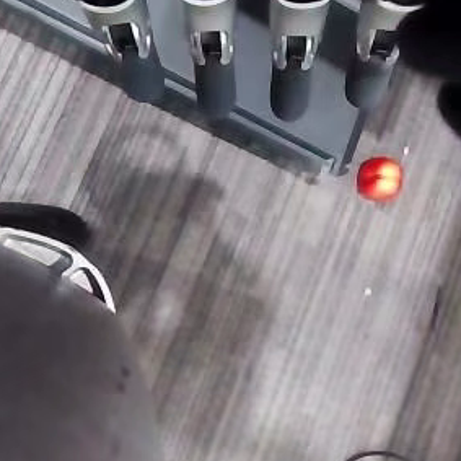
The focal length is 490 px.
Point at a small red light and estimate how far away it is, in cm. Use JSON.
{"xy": [381, 178], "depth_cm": 66.3}
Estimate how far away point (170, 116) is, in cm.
61.4
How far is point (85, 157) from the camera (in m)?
0.578
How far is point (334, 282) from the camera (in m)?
0.693
